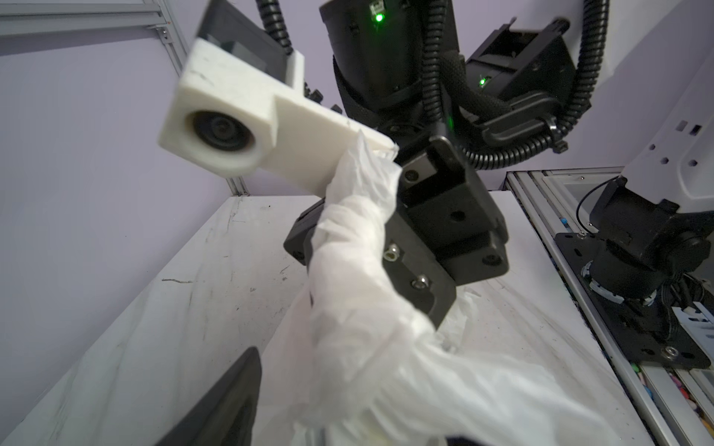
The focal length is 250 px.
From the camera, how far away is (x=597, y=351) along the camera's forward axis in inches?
11.55

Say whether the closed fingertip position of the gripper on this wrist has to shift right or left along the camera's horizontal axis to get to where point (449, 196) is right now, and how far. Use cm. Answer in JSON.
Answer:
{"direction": "right", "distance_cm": 4.1}

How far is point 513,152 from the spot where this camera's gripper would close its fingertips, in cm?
14.0

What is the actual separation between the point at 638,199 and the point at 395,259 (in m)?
0.341

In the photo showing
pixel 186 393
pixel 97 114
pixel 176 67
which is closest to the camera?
pixel 186 393

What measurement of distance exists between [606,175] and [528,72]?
0.597 meters

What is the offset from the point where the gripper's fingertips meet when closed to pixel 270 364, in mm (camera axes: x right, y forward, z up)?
(-103, 233, -126)

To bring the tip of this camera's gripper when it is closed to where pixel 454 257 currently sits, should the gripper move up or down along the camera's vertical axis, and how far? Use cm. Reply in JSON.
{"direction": "up", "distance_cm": 3.5}

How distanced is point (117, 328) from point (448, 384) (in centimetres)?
55.6

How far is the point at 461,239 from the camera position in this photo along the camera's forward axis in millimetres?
115

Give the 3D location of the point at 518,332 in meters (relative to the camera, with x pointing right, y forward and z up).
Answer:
(0.215, 0.321, -0.135)

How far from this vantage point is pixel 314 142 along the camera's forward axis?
105 mm

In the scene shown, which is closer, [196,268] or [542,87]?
[542,87]

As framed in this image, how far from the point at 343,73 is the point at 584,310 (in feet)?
1.375

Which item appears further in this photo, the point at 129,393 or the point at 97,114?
the point at 97,114

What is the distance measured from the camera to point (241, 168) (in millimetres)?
95

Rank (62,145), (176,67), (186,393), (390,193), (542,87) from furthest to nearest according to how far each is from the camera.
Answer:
(176,67), (62,145), (186,393), (542,87), (390,193)

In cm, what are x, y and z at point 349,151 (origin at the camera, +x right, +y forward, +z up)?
(-0.1, 10.1, 2.5)

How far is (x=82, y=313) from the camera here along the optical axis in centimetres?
39.8

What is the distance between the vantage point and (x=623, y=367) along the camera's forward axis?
0.918 feet

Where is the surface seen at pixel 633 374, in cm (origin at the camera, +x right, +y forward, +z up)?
(31.1, 27.4, -15.8)

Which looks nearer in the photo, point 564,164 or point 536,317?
point 536,317

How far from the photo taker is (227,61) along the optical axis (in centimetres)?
7.7

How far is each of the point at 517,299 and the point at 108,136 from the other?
703 millimetres

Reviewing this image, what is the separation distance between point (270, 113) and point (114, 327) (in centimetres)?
53.0

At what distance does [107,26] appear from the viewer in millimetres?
407

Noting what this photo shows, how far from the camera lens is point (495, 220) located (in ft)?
0.360
